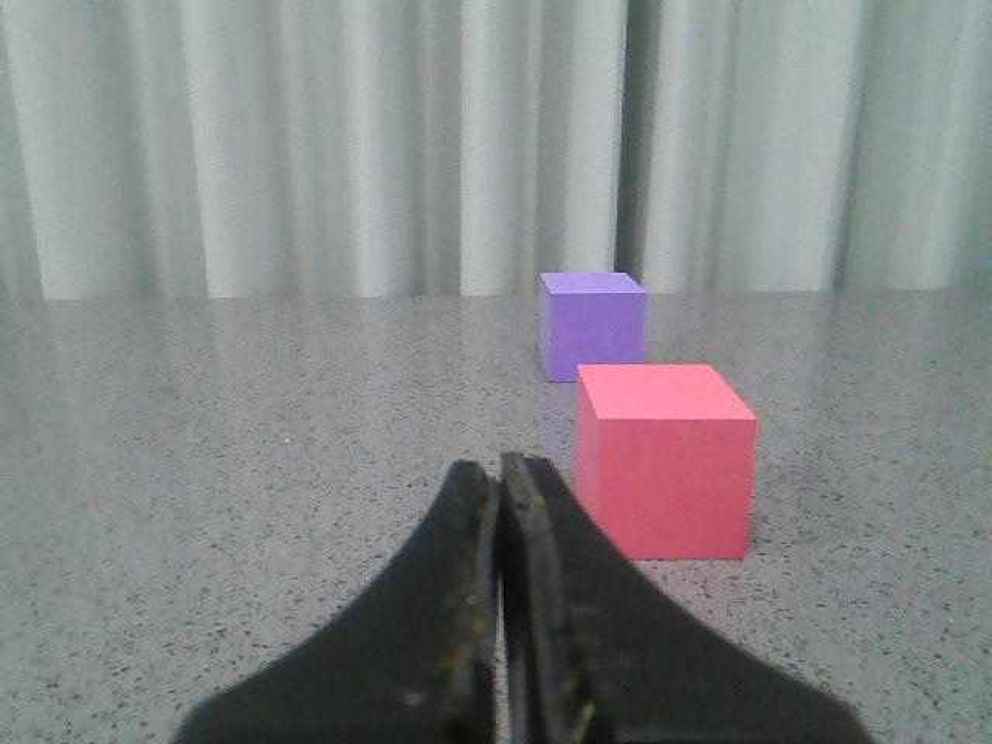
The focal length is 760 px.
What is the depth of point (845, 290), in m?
0.738
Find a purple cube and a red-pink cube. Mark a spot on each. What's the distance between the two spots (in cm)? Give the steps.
Purple cube: pixel (591, 310), depth ≈ 48.0 cm
Red-pink cube: pixel (667, 434), depth ≈ 28.7 cm
Offset in the image plane ≈ 5.4 cm
Depth offset = 48.0 - 28.7 = 19.3 cm
Distance = √(offset in the image plane² + depth offset²) = √(5.4² + 19.3²) = 20.0 cm
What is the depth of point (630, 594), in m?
0.078
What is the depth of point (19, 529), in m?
0.324
